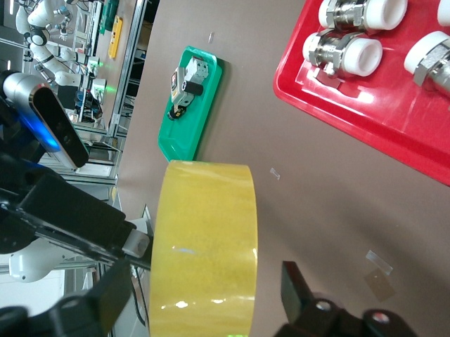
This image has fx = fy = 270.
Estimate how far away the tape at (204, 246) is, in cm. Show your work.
True size: about 5.9 cm
Opposite edges: (153, 249), (257, 249)
Size in pixels = 257 - 153 = 104 px
Depth = focal length * true size / size in pixels = 270 * 5.9 / 104 = 15.3 cm
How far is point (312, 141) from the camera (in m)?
0.408
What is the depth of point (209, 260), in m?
0.152
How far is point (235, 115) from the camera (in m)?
0.596
